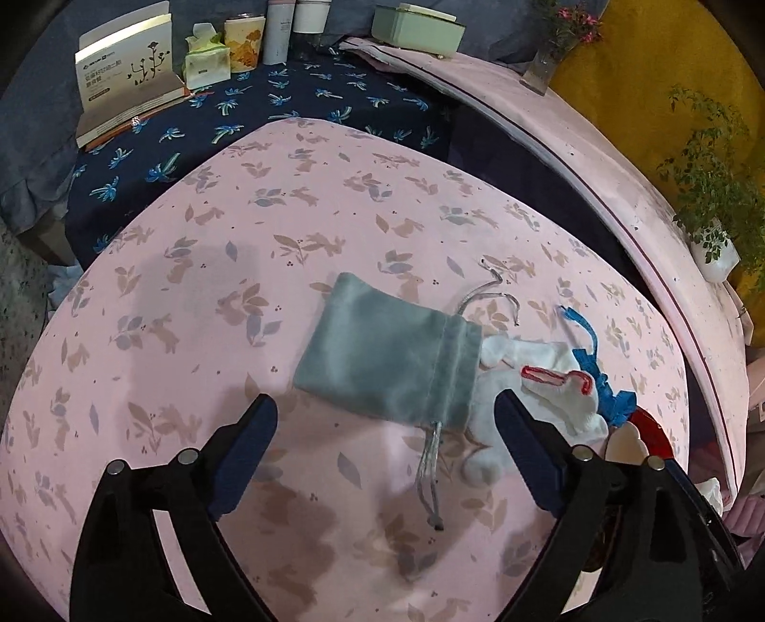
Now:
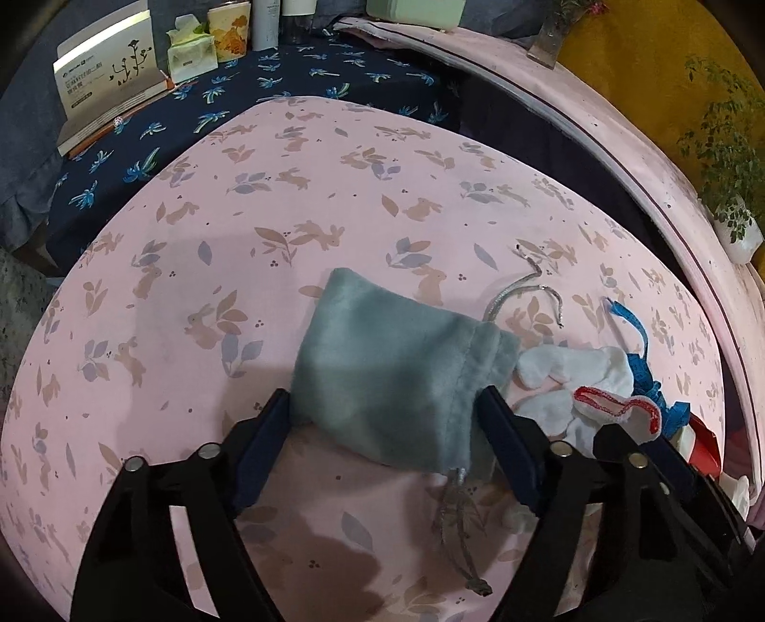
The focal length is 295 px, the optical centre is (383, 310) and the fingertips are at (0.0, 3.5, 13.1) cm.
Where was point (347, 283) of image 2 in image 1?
[351, 284]
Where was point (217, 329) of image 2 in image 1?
[243, 311]
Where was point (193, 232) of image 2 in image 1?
[220, 233]
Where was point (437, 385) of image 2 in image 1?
[419, 364]
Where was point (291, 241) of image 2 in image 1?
[304, 248]
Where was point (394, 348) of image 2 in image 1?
[387, 333]
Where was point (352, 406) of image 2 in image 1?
[349, 373]
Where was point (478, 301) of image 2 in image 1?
[449, 301]
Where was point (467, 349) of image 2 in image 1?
[442, 337]
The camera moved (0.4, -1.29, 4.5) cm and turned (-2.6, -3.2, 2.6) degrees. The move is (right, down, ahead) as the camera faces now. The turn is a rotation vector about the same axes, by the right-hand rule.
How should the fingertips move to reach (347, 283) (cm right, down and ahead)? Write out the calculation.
Same point in image 1: (351, 284)
Lens distortion: too large to triangulate
Estimated depth ≈ 14.1 cm
Right of the camera = (x − centre x) × depth / focal length = (347 − 383) × 14.1 / 295 = -1.7 cm
Down from the camera = (y − centre y) × depth / focal length = (283 − 310) × 14.1 / 295 = -1.3 cm
From the fingertips = (right, down, depth) − fingertips = (-1.7, -1.3, 14.1) − (0.0, 3.5, 13.1) = (-1.7, -4.8, 1.0) cm
If I closed now, would that point be between the fingertips? no
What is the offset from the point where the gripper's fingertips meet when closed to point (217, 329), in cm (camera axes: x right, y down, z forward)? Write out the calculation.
Same point in image 1: (243, 311)
Lens distortion: too large to triangulate
Estimated depth ≈ 12.6 cm
Right of the camera ≈ -8.0 cm
Down from the camera ≈ 0.9 cm
From the fingertips = (right, down, depth) − fingertips = (-8.0, 0.9, 12.6) − (0.0, 3.5, 13.1) = (-8.0, -2.6, -0.5) cm
If I closed now, would that point be between the fingertips? no
